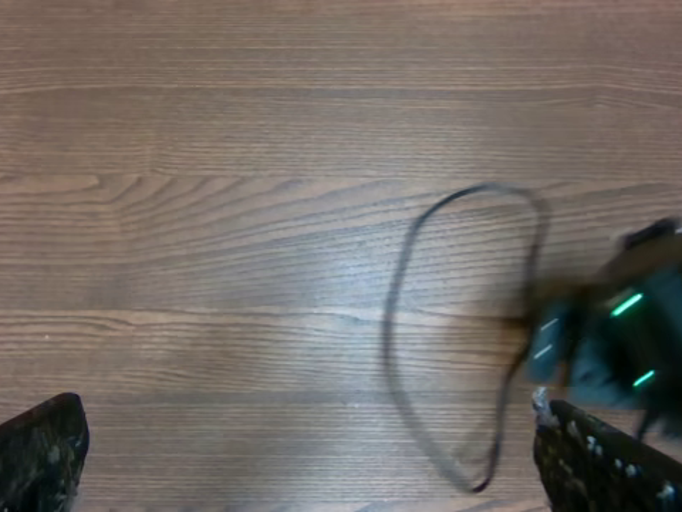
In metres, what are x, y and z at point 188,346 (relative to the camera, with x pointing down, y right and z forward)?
(0.078, -0.132, 0.393)

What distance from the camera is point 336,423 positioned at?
1.295ft

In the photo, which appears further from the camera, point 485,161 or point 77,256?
point 485,161

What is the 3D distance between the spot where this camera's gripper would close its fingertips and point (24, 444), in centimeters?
5.1

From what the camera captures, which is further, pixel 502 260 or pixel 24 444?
pixel 502 260

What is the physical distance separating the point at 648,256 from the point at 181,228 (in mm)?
349

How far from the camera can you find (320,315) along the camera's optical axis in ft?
1.343

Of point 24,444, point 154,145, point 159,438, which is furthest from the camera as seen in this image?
point 154,145

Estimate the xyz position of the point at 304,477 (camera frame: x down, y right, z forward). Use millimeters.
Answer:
(185, -31, 384)

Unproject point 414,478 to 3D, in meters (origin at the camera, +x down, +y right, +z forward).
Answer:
(0.189, 0.062, 0.394)

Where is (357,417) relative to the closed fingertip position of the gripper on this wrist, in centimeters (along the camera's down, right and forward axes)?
(10.5, 2.0, 30.2)

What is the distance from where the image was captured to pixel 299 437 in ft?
1.277

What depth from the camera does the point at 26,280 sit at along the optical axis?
38.8 cm

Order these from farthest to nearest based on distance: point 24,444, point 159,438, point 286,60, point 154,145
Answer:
point 286,60
point 154,145
point 159,438
point 24,444

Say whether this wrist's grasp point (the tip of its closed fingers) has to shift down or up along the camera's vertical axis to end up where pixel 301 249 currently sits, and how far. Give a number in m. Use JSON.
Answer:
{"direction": "up", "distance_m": 0.040}

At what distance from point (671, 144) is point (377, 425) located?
0.402m

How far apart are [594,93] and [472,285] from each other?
24.0 centimetres

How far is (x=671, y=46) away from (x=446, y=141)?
26.9 centimetres

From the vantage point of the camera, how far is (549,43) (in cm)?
48.3

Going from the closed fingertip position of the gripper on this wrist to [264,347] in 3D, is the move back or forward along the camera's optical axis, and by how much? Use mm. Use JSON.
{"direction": "forward", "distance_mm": 305}

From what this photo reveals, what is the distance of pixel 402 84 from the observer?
45.8 cm

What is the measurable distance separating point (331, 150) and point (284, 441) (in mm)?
265

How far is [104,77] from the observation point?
0.429 meters

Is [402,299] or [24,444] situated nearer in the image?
[24,444]

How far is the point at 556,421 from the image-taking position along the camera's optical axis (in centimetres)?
9.2

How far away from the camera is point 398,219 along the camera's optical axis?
43.2cm

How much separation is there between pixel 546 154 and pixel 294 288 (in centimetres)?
27.7
